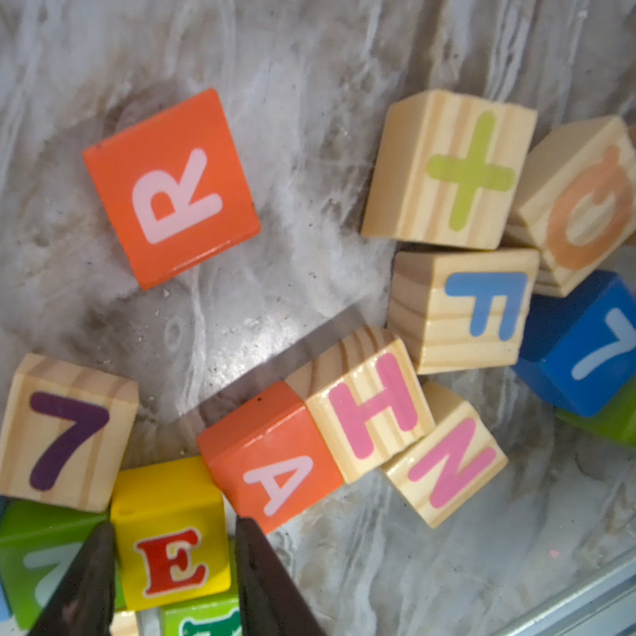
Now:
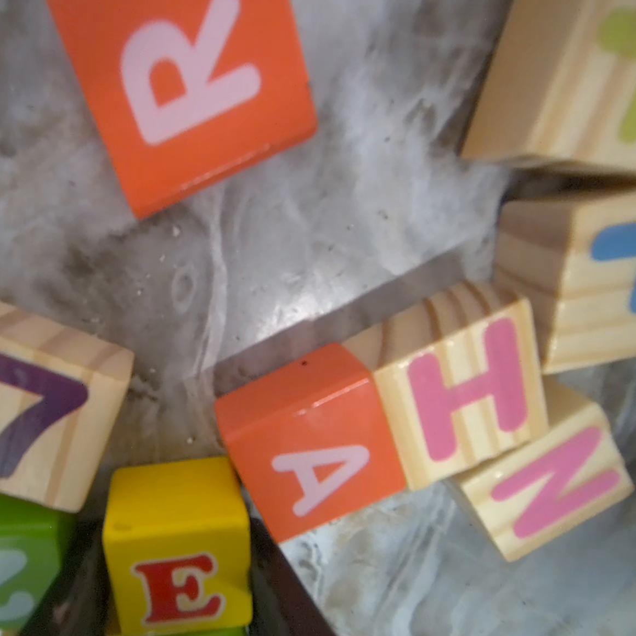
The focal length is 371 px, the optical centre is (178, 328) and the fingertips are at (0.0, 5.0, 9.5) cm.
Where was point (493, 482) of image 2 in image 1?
[408, 466]
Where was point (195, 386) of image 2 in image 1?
[184, 407]
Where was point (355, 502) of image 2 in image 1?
[310, 499]
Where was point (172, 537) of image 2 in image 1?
[164, 517]
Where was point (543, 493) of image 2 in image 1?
[445, 471]
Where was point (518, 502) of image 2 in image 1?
[429, 480]
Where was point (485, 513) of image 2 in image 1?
[407, 492]
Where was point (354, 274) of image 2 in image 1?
[297, 317]
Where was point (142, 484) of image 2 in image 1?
[141, 481]
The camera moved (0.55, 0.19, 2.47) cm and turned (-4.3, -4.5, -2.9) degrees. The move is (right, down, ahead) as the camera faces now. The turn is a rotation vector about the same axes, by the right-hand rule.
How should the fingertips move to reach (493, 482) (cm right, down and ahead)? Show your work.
Same point in image 1: (408, 466)
Lens distortion: small
Without the rotation = (408, 466) rotated by (4.3, 4.5, 2.9) degrees = (437, 454)
Disparity in x = 437 - 493 = -56 px
Pixels from centre = 437 - 178 = 259 px
Depth = (focal length * move right - pixels from centre * move ahead) / disparity = (371 * 0.55 - 259 * 2.47) / (-56) = (204.05 - 639.73) / (-56) = -435.68 / (-56) = 7.8 cm
Right of the camera ≈ 6.7 cm
Down from the camera ≈ 3.0 cm
From the fingertips = (right, down, depth) - fingertips = (6.7, 3.0, 7.8) - (0.0, 5.0, 9.5) = (6.7, -2.0, -1.7) cm
Is that point where the fingertips would close? no
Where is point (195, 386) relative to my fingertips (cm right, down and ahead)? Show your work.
Same point in image 1: (184, 407)
Lens distortion: small
Without the rotation = (184, 407) rotated by (4.3, 4.5, 2.9) degrees = (210, 379)
Disparity in x = 210 - 195 = 15 px
Pixels from centre = 210 - 178 = 32 px
Depth = (focal length * move right - pixels from centre * move ahead) / disparity = (371 * 0.55 - 32 * 2.47) / 15 = (204.05 - 79.04) / 15 = 125.01 / 15 = 8.3 cm
Right of the camera = (x - centre x) * depth / focal length = (195 - 178) * 8.3 / 371 = 0.4 cm
Down from the camera = (y - centre y) * depth / focal length = (386 - 328) * 8.3 / 371 = 1.3 cm
From the fingertips = (right, down, depth) - fingertips = (0.4, 1.3, 8.3) - (0.0, 5.0, 9.5) = (0.4, -3.7, -1.2) cm
Is that point where the fingertips would close? no
